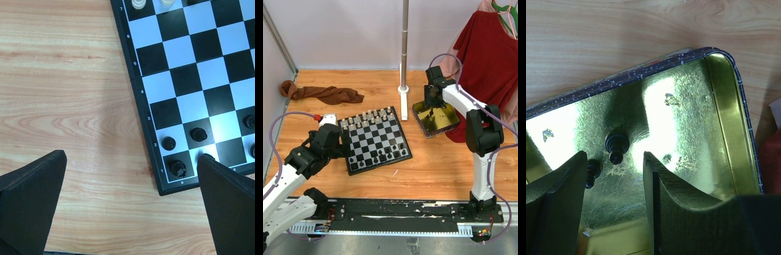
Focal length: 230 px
- Could you estimate how far the gold tin located at <730, 106> is from the camera? (in mm) A rough figure will do. Format: JSON
- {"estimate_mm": 150}
- Give the horizontal offset in the image from the fingertips to the gold tin located at <730, 106>. (in mm) A rough figure will do. Format: JSON Use signs: + is right.
- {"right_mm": 76}
